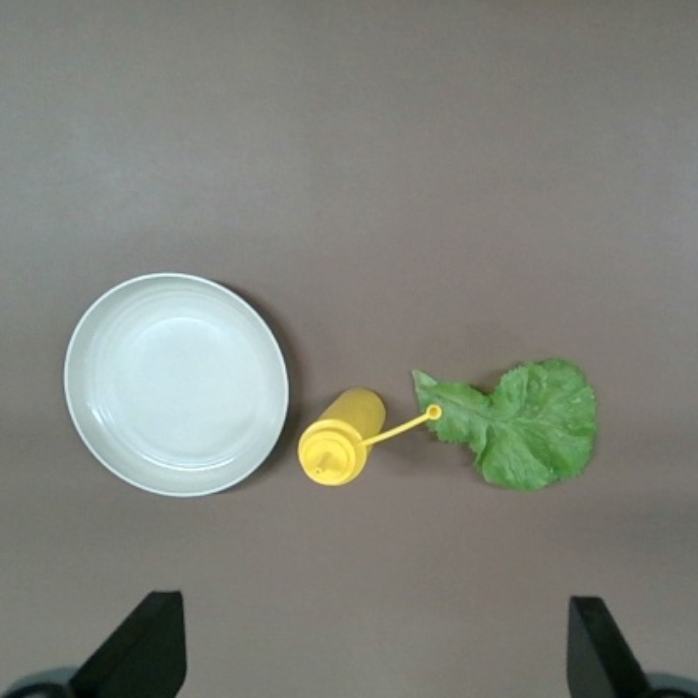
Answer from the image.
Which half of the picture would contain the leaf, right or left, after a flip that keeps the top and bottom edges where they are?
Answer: left
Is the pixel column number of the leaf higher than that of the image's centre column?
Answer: yes
